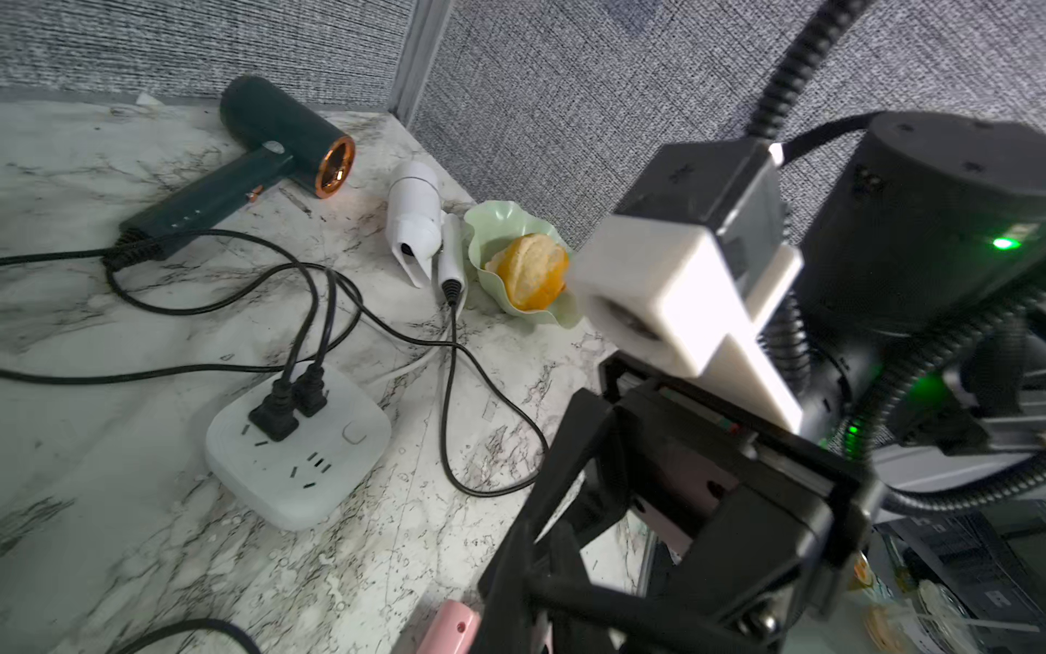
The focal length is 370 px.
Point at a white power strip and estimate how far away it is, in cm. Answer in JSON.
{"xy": [292, 478], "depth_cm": 24.3}
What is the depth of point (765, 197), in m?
0.073
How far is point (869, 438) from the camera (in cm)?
13.4
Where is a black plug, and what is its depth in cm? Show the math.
Location: (274, 418)
Opposite edges: (264, 398), (298, 425)
Apparent span = sqrt((298 - 264)^2 + (425 - 398)^2) = 43 px
Actual span ≈ 3.0 cm
Distance = focal length * actual span / apparent span = 370 * 3.0 / 43 = 25.8 cm
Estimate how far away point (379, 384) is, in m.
0.347
